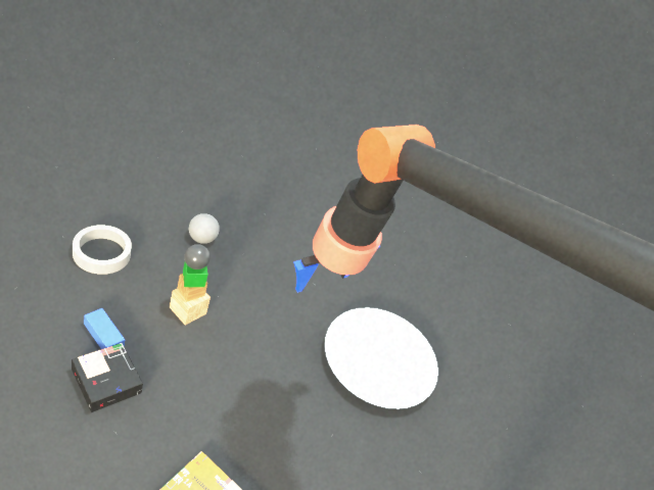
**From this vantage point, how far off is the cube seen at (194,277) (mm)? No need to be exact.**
About 954 millimetres.

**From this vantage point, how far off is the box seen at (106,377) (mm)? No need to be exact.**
About 874 millimetres.

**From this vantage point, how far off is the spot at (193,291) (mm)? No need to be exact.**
About 980 millimetres.

